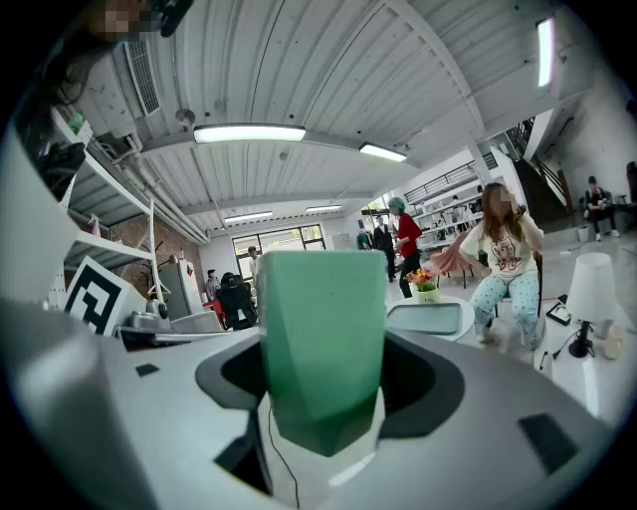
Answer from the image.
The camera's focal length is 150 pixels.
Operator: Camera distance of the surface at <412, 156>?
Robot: about 292.2 cm
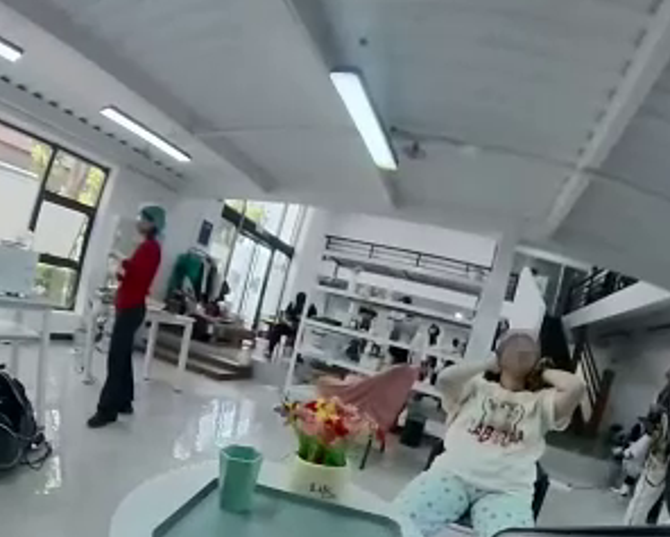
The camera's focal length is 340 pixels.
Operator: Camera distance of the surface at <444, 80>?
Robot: about 238.0 cm
